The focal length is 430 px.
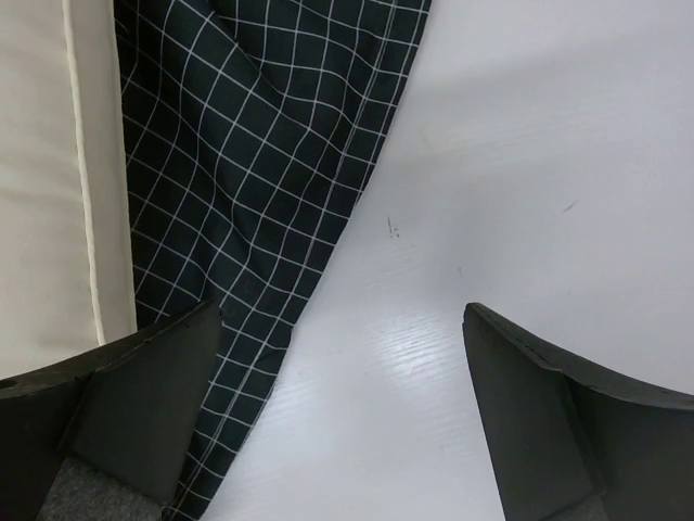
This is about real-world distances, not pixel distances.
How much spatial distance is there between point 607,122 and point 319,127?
0.626 feet

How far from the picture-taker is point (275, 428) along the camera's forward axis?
0.878 ft

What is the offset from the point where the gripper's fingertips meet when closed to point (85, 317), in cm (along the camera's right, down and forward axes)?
(-10.8, 0.6, 2.8)

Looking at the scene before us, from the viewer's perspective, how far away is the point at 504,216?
27.3 centimetres

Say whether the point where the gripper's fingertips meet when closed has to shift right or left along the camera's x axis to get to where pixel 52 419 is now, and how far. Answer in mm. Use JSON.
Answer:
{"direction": "left", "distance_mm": 44}

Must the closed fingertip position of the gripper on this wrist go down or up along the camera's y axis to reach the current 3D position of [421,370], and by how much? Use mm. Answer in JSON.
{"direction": "down", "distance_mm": 55}

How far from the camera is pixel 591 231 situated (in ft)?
0.94

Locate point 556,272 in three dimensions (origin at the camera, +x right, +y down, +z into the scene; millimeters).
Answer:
(135, 11, 287)

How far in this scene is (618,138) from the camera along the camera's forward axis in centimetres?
27.9

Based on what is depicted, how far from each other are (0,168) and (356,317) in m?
0.19

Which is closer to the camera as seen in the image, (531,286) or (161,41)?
(161,41)

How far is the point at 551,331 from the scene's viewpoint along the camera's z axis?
294 mm

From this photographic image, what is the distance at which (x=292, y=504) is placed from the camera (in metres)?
0.28

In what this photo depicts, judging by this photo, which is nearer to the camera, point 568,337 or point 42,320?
point 42,320

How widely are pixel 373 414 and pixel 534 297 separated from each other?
0.13m

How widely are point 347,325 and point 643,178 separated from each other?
22.4 centimetres

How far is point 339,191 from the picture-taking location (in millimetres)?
247

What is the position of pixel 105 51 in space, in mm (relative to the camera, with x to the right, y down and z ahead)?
(-105, -86, 175)

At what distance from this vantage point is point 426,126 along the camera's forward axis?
25.4 centimetres

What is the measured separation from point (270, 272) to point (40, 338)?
0.11 metres

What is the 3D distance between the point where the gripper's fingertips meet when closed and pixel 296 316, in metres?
0.11

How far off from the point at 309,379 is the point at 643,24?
0.31 m

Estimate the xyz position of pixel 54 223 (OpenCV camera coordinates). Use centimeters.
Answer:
(-12.2, -1.4, 17.0)

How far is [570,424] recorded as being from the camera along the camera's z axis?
7.5 cm
